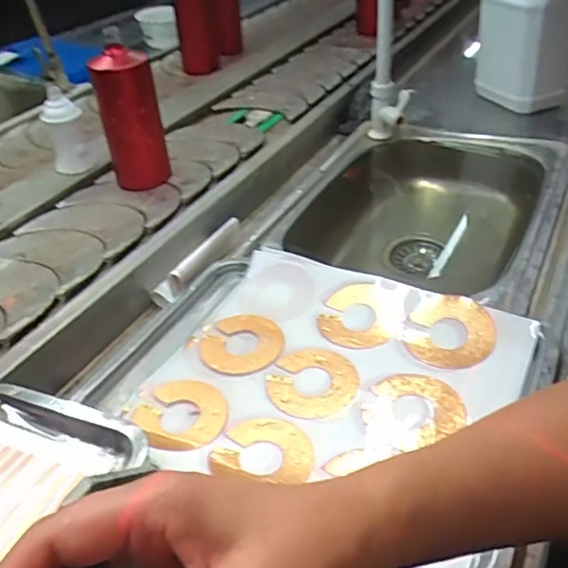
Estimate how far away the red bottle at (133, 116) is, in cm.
82.2
